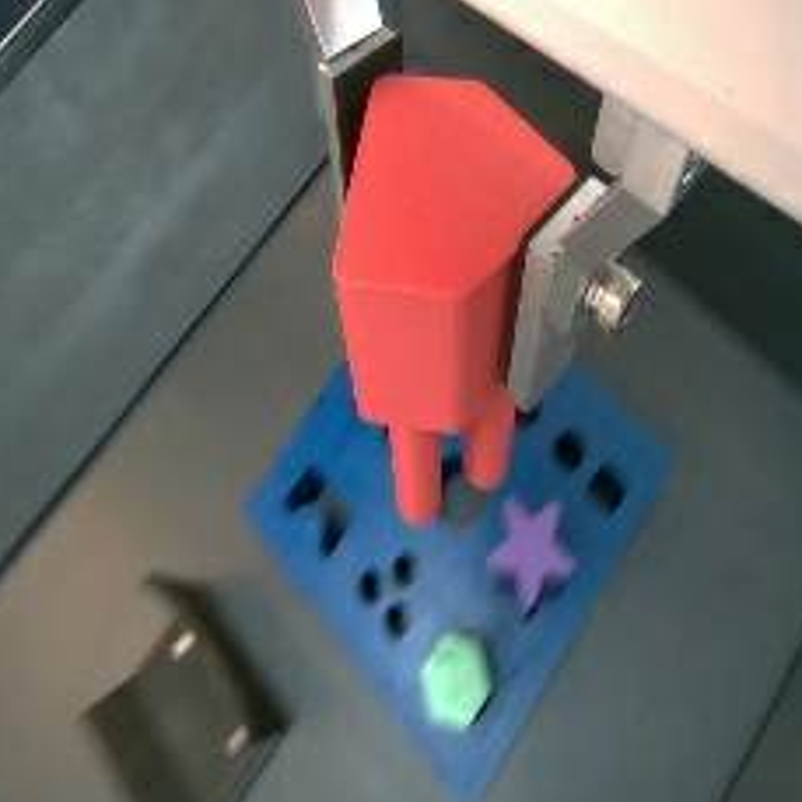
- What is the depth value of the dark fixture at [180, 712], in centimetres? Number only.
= 43.7
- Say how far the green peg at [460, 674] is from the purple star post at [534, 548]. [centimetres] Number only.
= 8.3
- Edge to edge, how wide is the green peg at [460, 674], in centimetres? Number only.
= 4.2
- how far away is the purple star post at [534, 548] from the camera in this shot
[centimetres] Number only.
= 28.8
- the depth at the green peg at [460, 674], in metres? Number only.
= 0.325
